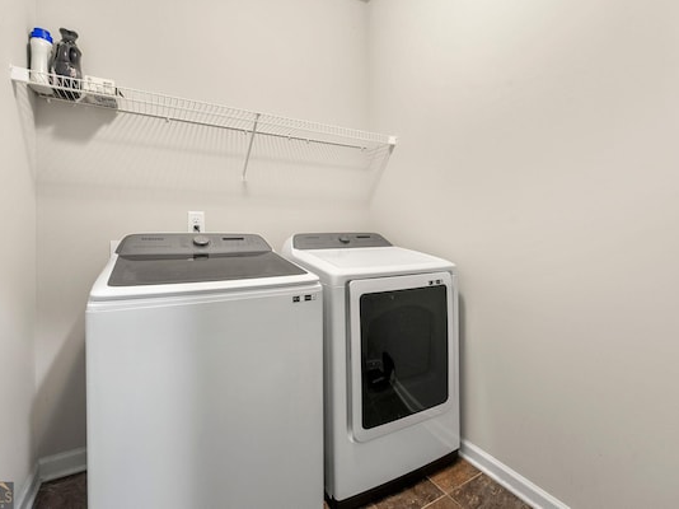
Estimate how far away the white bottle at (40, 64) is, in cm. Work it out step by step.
Opposite edges: (40, 27), (40, 93)
Physical size ≈ 25.2 cm
Size in the image = 93 - 27 = 66 px
Focal length ≈ 310 px
Depth = focal length × physical size / size in the image = 310 × 25.2 / 66 = 118.4 cm
